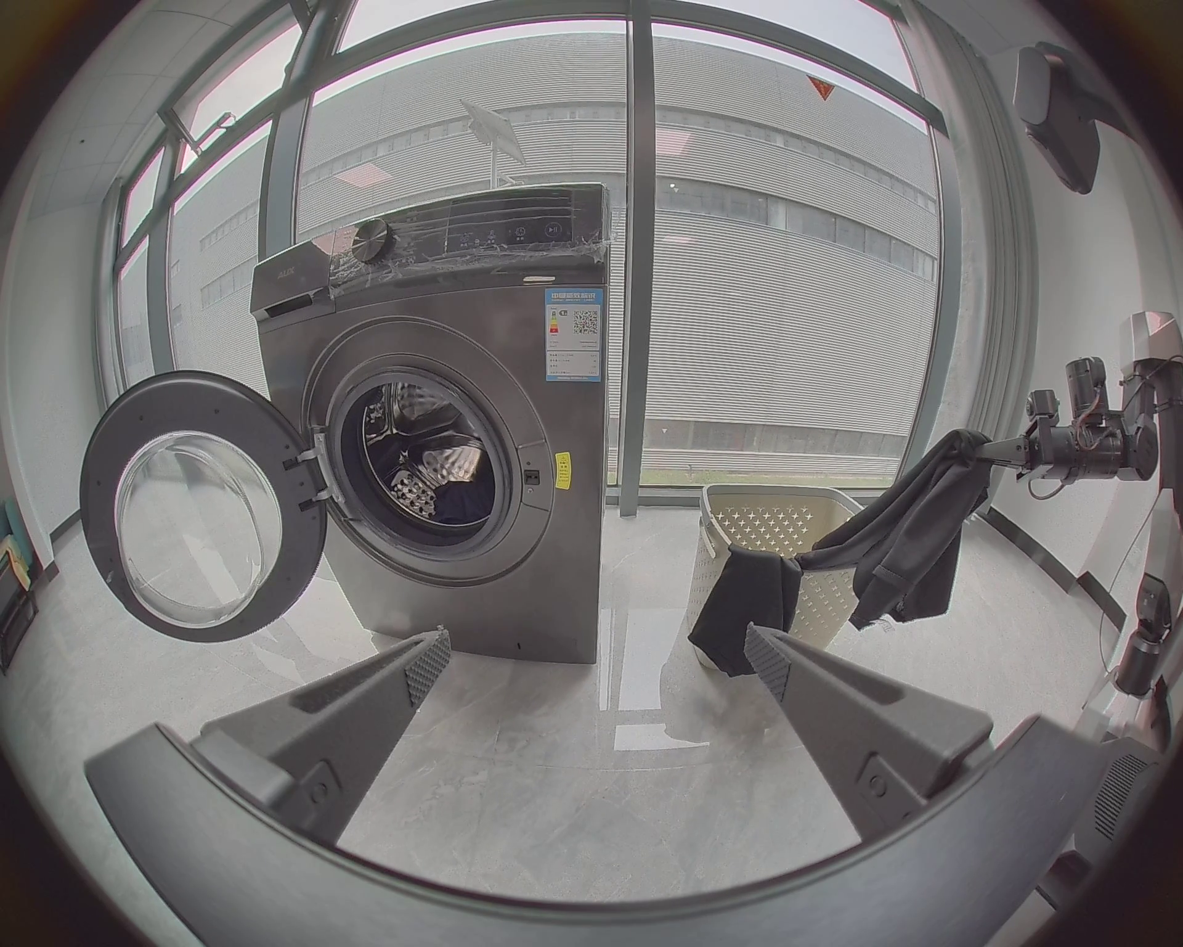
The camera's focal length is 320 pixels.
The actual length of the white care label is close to 4 inches.
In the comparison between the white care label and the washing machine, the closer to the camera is the white care label.
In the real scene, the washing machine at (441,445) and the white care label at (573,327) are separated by 14 inches, point to point.
